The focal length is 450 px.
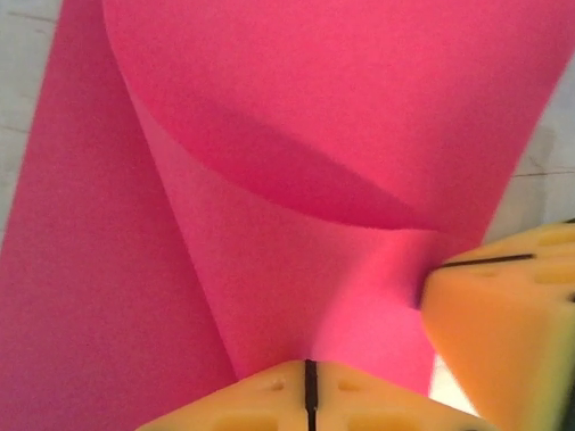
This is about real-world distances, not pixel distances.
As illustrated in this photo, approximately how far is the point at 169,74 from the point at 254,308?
0.043m

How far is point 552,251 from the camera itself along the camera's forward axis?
89 mm

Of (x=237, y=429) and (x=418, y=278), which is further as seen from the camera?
(x=418, y=278)

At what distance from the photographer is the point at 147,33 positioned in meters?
0.064

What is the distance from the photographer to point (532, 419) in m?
0.072

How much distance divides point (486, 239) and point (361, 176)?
4.4cm

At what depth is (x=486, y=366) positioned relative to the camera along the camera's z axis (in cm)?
8.1

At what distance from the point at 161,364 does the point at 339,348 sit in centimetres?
3.7

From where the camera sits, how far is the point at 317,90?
0.077 metres

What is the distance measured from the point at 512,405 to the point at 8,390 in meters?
0.083

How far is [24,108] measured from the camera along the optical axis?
0.206 ft

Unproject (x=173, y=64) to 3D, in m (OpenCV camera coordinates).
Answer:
(-0.017, -0.022, 0.067)

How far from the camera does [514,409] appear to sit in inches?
2.94

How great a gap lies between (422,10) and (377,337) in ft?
0.222

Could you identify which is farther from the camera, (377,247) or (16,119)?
(377,247)

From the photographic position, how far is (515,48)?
0.300 ft

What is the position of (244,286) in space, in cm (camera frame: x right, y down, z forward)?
(-0.8, 1.3, 8.1)

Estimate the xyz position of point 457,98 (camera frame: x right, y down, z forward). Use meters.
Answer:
(0.034, -0.024, 0.089)

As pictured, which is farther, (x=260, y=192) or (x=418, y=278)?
(x=418, y=278)

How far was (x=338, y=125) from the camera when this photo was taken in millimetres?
80

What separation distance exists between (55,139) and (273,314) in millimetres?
47
